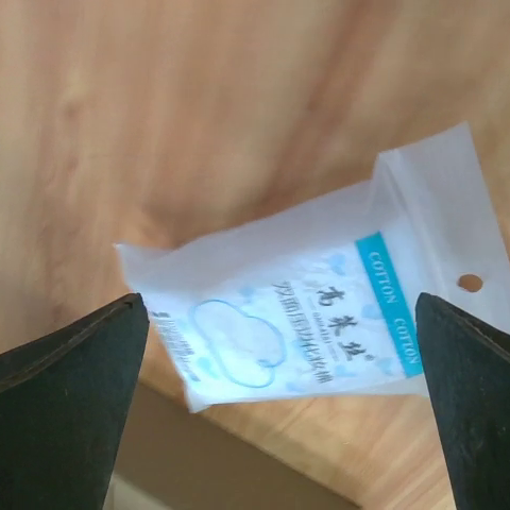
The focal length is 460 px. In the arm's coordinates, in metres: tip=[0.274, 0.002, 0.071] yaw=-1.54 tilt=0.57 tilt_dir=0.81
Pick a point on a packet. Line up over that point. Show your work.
Packet: pixel (281, 298)
Going straight down, the gripper lands at: (303, 260)
Gap right in the picture ≈ -0.009 m
Gap up in the picture ≈ -0.018 m
Picture right, in the arm's axes = (cos(yaw), sin(yaw)) = (cos(-1.54), sin(-1.54)) = (0.031, -1.000)
Picture up, in the arm's axes = (-sin(yaw), cos(yaw)) = (1.000, 0.031)
Move = gap right × picture right + gap up × picture up = -0.009 × (0.031, -1.000) + (-0.018) × (1.000, 0.031) = (-0.018, 0.008) m
Goal = tip + move = (0.274, 0.002) + (-0.018, 0.008) = (0.256, 0.010) m
Length of the move = √((-0.018)² + 0.008²) = 0.01970 m
Lined up already (within 0.02 m)? 0.01970 < 0.02, so yes
